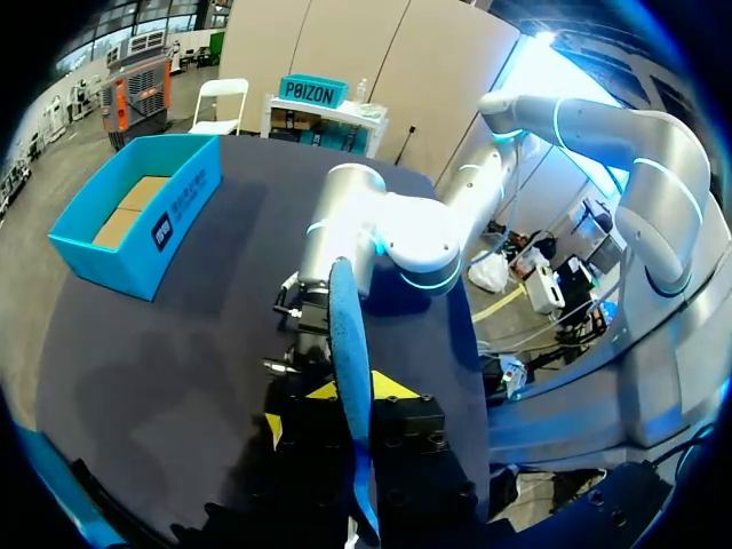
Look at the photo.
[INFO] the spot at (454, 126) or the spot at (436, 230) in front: spot at (436, 230)
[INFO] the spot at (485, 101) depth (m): 0.36
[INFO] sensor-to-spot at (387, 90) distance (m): 1.41
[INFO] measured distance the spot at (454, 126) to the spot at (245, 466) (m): 2.15
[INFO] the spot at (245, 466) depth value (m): 0.23
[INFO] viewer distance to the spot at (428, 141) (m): 1.68
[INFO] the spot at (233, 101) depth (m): 1.52
